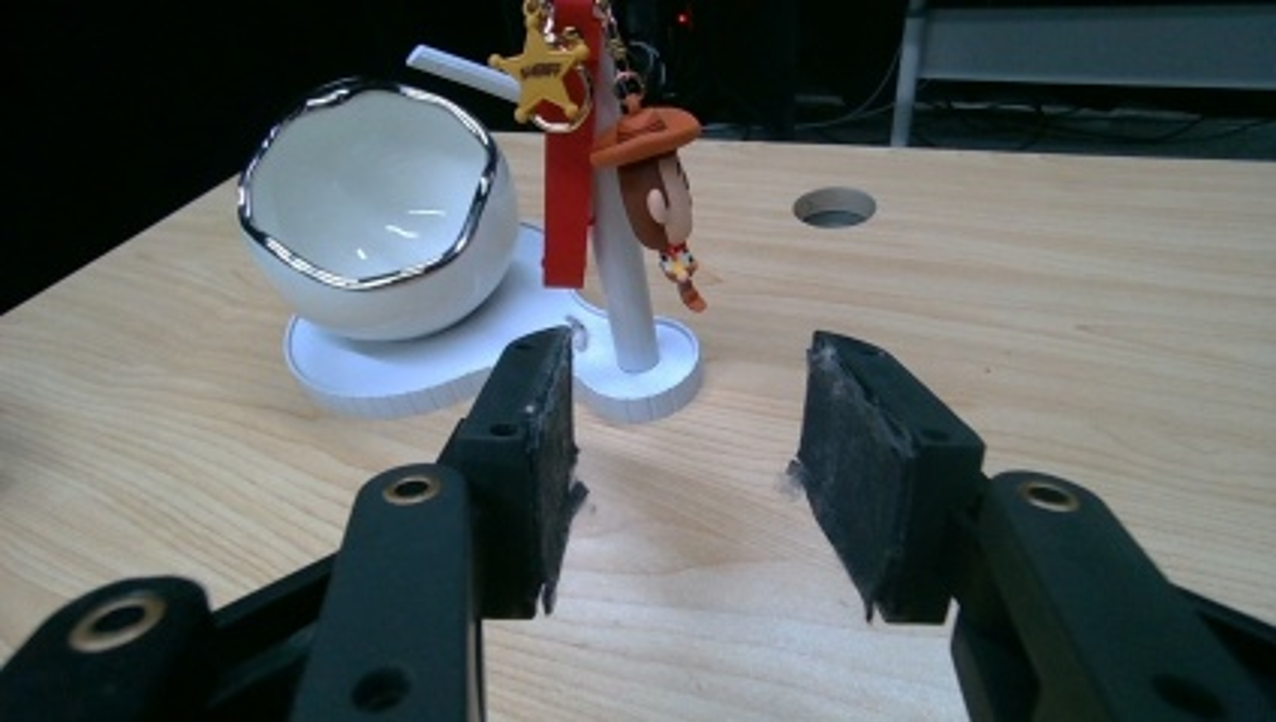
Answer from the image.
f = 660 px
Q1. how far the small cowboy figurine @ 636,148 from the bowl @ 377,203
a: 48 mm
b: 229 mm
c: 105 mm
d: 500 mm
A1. b

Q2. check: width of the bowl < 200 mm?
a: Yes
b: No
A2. a

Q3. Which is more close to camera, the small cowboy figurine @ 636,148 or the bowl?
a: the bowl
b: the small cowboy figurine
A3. b

